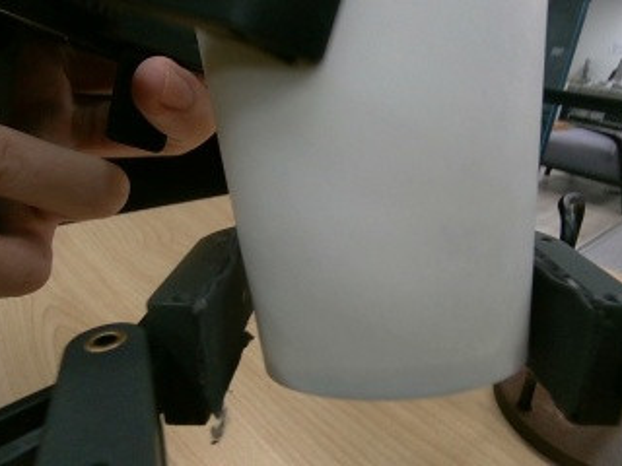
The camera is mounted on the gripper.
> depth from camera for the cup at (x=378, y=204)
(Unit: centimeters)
5.9 cm
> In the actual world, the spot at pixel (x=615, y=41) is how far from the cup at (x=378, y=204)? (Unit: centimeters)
469.8 cm
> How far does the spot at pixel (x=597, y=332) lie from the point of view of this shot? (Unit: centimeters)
6.3 cm
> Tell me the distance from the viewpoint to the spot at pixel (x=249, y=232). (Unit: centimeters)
7.2 cm
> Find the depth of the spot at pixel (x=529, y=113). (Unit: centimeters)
6.1 cm
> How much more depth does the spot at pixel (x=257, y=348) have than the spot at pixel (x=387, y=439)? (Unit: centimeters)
6.2 cm
